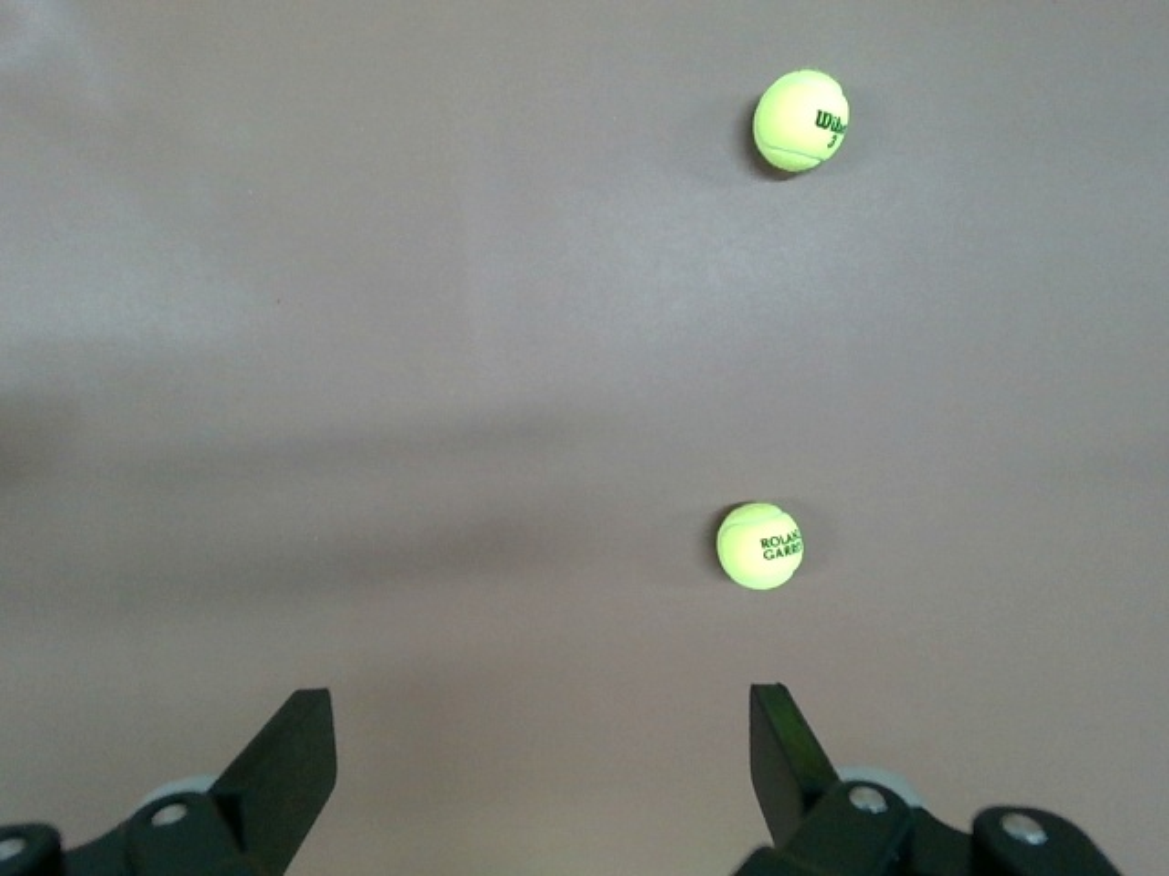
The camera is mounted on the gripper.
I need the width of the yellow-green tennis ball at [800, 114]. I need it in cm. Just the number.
6.6

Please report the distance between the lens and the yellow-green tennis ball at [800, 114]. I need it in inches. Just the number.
19.2

